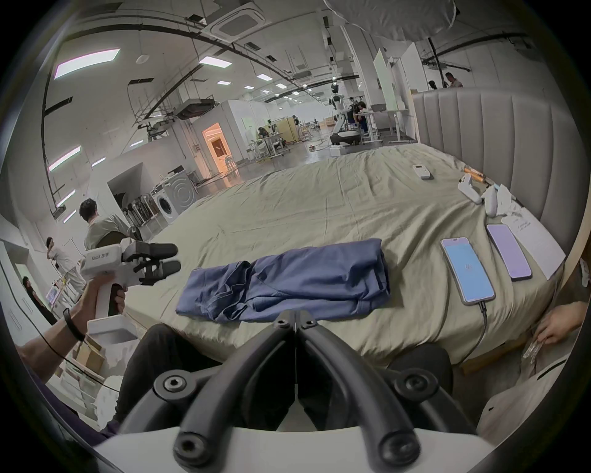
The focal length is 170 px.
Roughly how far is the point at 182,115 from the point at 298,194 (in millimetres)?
7850

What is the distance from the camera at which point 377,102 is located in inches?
156.64

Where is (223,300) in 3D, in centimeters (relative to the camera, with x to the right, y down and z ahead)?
(-14.6, 13.0, 32.2)

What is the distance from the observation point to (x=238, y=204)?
2.825ft

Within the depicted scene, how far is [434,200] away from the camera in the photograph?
38.6cm

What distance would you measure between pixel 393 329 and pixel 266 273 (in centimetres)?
24.9

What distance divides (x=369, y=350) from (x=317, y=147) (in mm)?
5216

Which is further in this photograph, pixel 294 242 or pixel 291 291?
pixel 294 242

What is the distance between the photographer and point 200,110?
5.30 m

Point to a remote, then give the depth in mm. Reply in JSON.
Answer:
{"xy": [422, 170], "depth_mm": 525}

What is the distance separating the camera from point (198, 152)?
6655mm

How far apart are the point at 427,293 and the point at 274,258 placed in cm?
29.5

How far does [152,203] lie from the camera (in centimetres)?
551.8

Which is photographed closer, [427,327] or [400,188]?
[427,327]

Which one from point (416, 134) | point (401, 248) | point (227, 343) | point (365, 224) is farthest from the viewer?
point (416, 134)

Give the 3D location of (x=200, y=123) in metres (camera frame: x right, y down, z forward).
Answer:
(-4.303, -5.120, 6.026)

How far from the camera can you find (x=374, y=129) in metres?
3.92

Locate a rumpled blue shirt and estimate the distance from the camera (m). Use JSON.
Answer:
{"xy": [288, 284], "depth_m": 0.302}

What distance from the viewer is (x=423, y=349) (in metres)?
0.16
